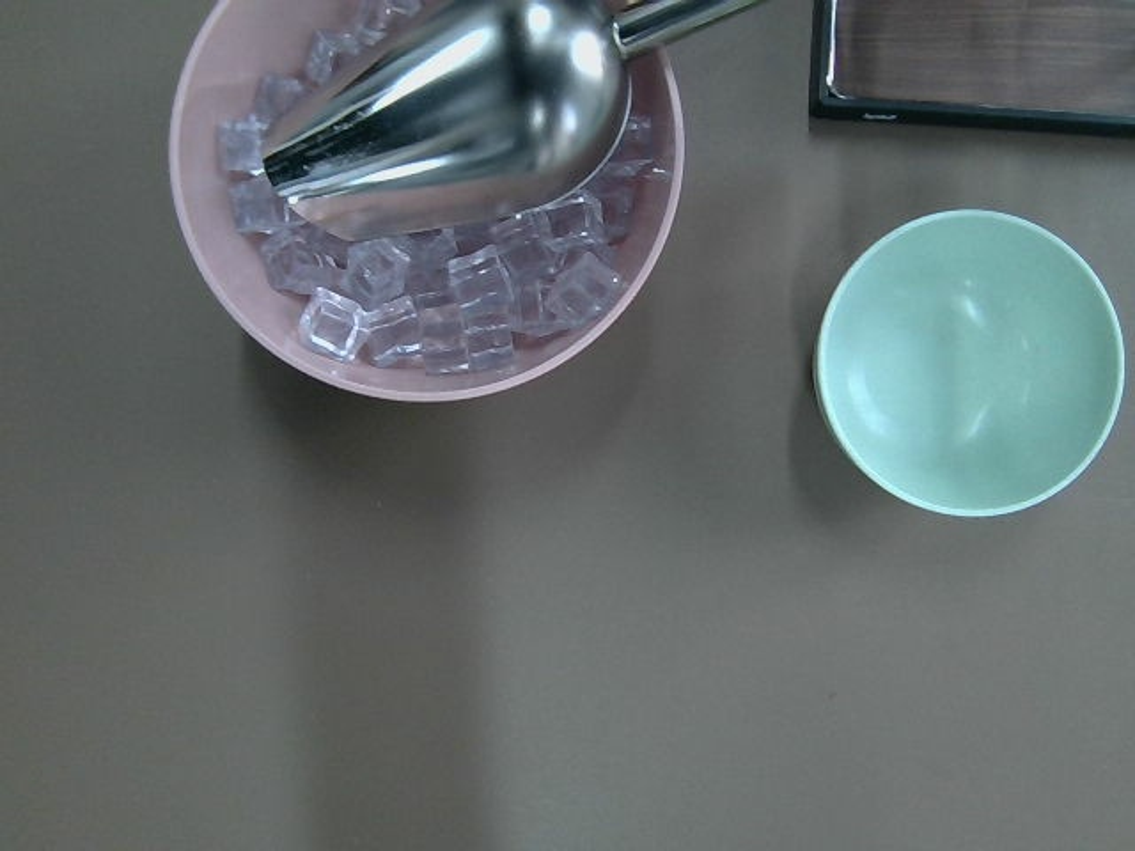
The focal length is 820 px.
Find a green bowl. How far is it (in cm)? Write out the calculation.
Pixel: (970, 366)
Edge pixels: (903, 500), (1039, 227)
Size in the image = sqrt((1039 - 903)**2 + (500 - 227)**2) = 305 px
Real size ~ 13.6 cm
Depth = focal length * real size / size in the image = 820 * 13.6 / 305 = 36.6 cm
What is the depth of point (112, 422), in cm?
40.4
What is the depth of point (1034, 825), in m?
0.406
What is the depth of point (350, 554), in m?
0.404
